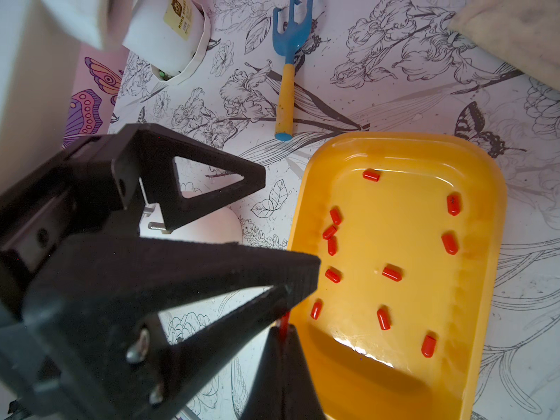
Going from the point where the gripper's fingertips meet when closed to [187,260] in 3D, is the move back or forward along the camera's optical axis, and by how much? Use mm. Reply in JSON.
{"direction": "back", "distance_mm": 33}

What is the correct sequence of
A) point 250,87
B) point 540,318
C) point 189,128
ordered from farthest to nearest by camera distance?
point 189,128 > point 250,87 > point 540,318

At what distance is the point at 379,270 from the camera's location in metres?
0.261

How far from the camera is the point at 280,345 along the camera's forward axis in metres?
0.082

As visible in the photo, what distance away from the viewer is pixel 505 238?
21.9 centimetres

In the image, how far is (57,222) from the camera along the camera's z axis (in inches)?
3.12

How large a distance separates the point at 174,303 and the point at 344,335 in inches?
10.15

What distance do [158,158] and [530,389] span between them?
1.095 feet

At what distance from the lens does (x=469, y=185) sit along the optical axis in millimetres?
224

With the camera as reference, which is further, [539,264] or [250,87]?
[250,87]

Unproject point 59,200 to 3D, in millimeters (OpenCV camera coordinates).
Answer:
(-77, -3, 82)

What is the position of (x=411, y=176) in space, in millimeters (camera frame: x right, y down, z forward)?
(144, -35, 259)

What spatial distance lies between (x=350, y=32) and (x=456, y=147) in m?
0.225

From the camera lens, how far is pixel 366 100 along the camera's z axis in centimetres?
29.8

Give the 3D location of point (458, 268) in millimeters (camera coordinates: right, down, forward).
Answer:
(170, 52, 226)

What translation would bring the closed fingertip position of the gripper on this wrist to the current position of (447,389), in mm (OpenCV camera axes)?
(138, 90, 102)

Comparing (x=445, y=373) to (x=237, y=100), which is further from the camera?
(x=237, y=100)

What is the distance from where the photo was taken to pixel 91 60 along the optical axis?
61.1cm

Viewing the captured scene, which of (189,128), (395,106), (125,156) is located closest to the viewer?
(125,156)

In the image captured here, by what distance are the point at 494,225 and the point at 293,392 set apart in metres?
0.190

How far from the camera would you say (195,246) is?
2.68 inches

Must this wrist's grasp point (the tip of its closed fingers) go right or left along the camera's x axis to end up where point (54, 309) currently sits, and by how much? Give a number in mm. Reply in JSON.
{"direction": "left", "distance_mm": 41}

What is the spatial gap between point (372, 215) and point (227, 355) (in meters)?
0.230

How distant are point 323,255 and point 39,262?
10.19 inches

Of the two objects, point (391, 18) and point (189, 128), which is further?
point (189, 128)

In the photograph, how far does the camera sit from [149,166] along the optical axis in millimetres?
143

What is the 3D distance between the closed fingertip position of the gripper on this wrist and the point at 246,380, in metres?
0.287
